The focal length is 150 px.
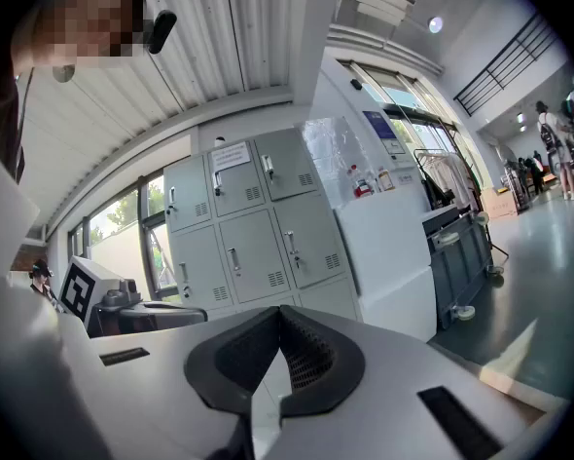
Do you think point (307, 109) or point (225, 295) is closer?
point (225, 295)

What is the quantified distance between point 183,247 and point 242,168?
0.54 metres

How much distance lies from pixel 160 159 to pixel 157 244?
1029 millimetres

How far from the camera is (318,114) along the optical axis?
1.43 m

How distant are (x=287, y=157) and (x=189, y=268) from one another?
80.6 cm

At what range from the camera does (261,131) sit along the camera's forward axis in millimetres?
1362

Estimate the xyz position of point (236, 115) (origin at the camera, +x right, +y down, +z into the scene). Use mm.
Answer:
(-562, -1309, 1389)

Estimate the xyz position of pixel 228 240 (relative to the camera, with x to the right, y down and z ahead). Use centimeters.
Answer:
(-29.4, 5.1, 70.3)

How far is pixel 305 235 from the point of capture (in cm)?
72.1

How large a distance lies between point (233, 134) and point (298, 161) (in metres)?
1.06

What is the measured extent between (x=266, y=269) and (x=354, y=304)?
48.8 cm

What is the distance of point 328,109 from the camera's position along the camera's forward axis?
145.4 cm

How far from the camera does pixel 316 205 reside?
0.75 meters

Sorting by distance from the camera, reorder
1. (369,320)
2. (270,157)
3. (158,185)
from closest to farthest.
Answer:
(369,320), (270,157), (158,185)

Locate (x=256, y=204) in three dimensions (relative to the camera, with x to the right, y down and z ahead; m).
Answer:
(-0.156, -0.132, 0.736)

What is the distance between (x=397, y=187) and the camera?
0.74 m

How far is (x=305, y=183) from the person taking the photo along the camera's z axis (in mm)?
764

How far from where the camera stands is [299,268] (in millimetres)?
694

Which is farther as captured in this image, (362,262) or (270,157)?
(270,157)

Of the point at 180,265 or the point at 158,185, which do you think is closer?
the point at 180,265

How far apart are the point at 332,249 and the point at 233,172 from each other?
661mm

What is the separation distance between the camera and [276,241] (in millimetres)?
712

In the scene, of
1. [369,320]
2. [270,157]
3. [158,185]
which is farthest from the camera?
[158,185]
